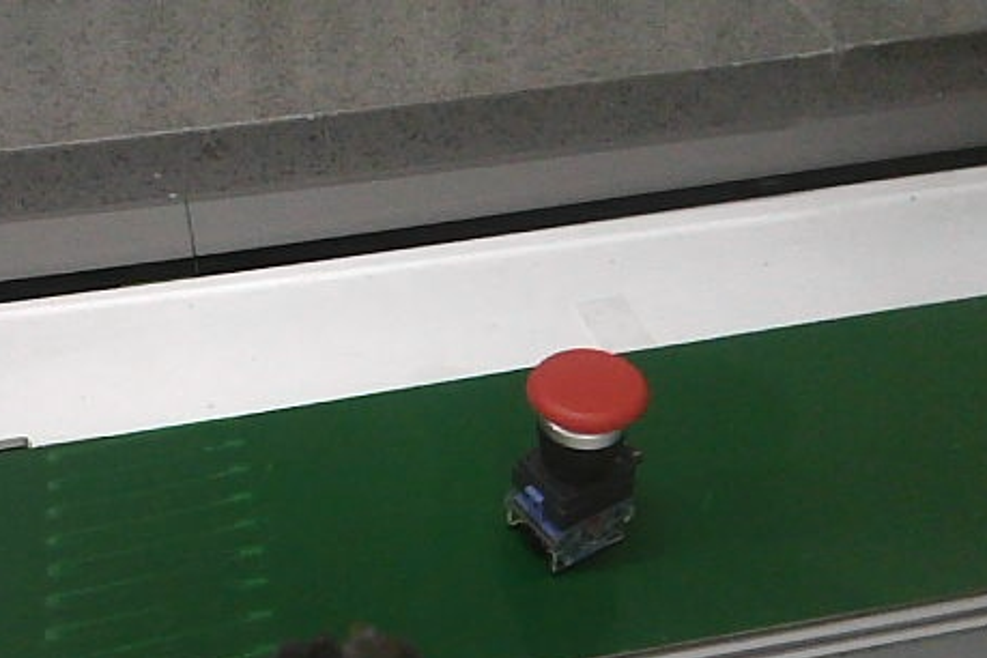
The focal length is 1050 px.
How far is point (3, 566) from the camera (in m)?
0.396
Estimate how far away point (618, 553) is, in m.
0.384
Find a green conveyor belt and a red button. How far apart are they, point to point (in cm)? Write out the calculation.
Green conveyor belt: at (39, 603), depth ~ 38.4 cm
Red button: at (583, 388), depth ~ 34.2 cm
Gap in the image plane ~ 20.2 cm
Depth gap = 38.4 - 34.2 = 4.2 cm
Distance = sqrt(gap in the image plane**2 + depth gap**2) = sqrt(20.2**2 + 4.2**2) = 20.6 cm
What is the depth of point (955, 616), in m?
0.370
